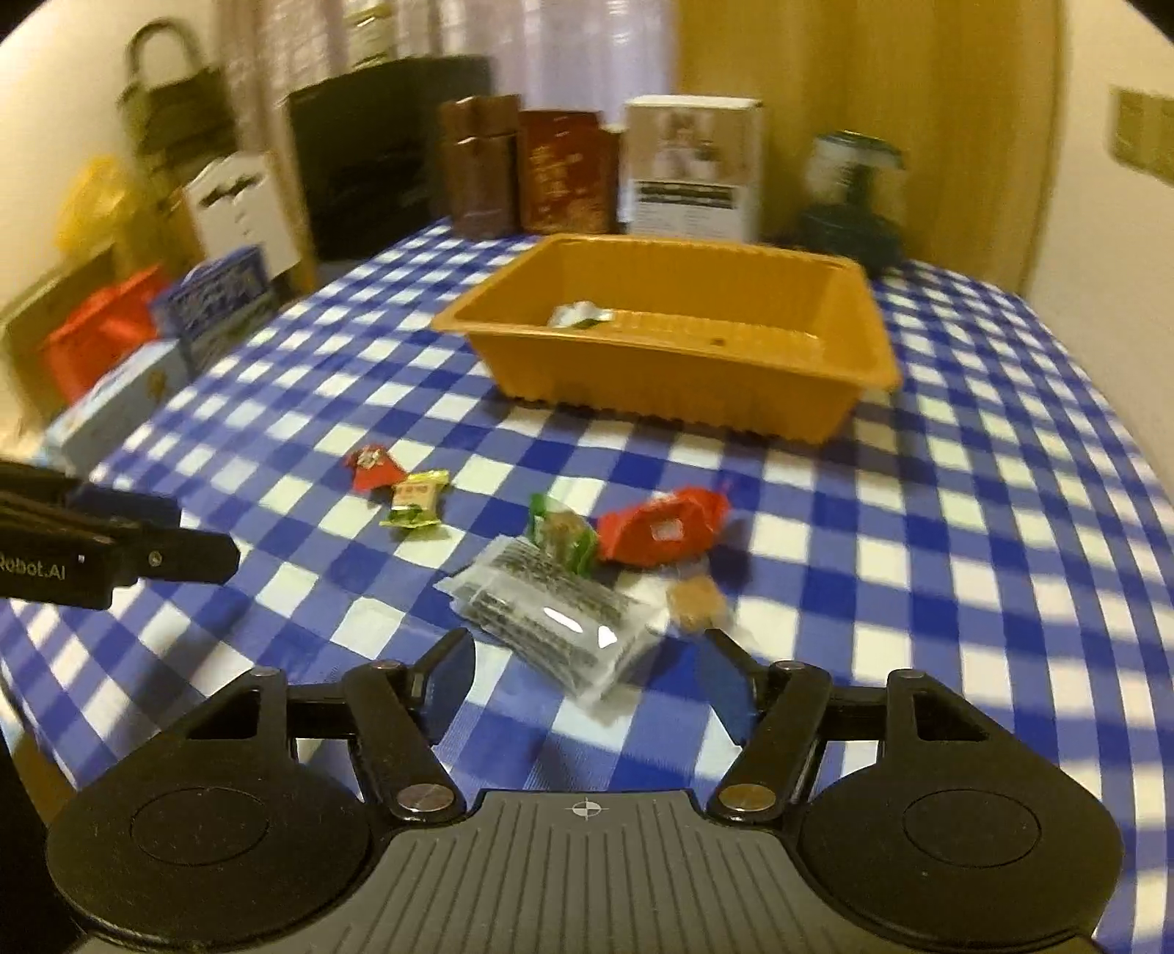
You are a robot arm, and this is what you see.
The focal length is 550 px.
Would the red packet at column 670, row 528 be too wide for fingers opened to 1 cm? Answer in JSON.
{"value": true}
Is the green snack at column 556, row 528 broader than 1.1 cm? Answer in JSON.
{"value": true}
